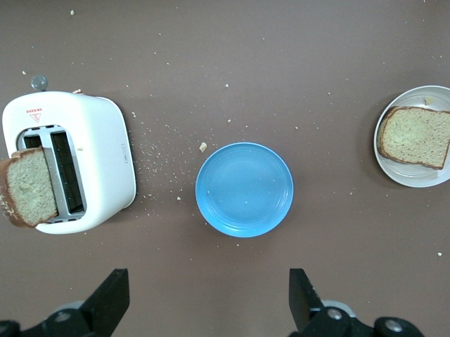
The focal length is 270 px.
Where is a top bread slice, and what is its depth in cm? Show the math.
Location: (413, 136)
Edge pixels: (409, 163), (419, 107)
Apparent size = sqrt((419 - 409)**2 + (163 - 107)**2) = 57 px
Real size ~ 10.8 cm
Depth = focal length * real size / apparent size = 270 * 10.8 / 57 = 51.2 cm
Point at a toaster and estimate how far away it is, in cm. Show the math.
Location: (79, 128)
Edge pixels: (57, 91), (85, 230)
Apparent size = sqrt((85 - 57)**2 + (230 - 91)**2) = 142 px
Real size ~ 21.5 cm
Depth = focal length * real size / apparent size = 270 * 21.5 / 142 = 40.9 cm
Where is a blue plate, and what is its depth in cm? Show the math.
Location: (244, 186)
Edge pixels: (195, 189), (292, 189)
Apparent size = 292 - 195 = 97 px
Real size ~ 19.6 cm
Depth = focal length * real size / apparent size = 270 * 19.6 / 97 = 54.6 cm
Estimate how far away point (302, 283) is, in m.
0.128
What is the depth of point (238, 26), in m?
0.522
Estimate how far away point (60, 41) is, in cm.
53.1
